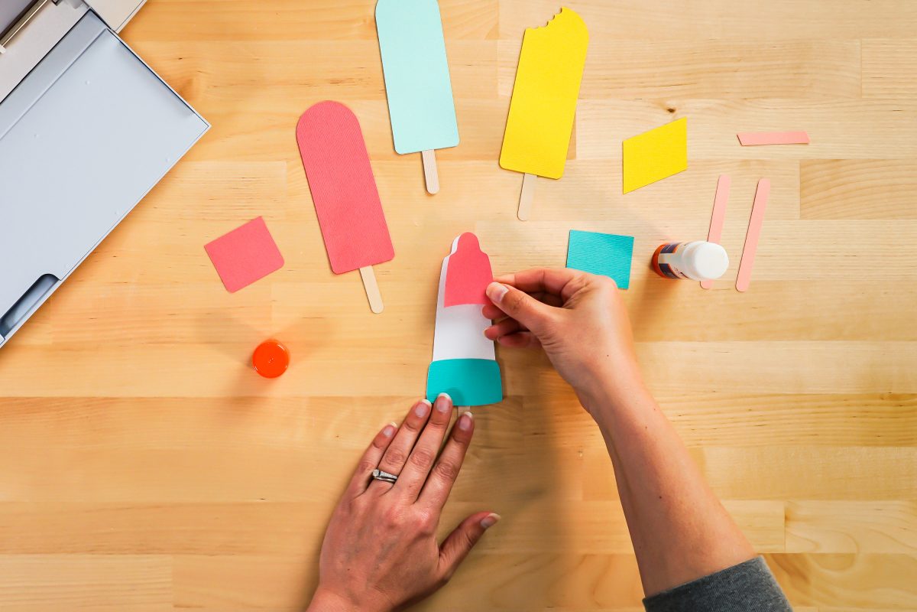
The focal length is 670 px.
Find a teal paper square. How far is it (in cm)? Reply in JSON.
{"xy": [601, 255], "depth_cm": 52.7}
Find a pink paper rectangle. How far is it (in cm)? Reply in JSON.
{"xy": [244, 255], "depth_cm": 51.9}
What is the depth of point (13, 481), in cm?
52.0
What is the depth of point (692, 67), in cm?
52.6
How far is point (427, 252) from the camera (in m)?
0.53
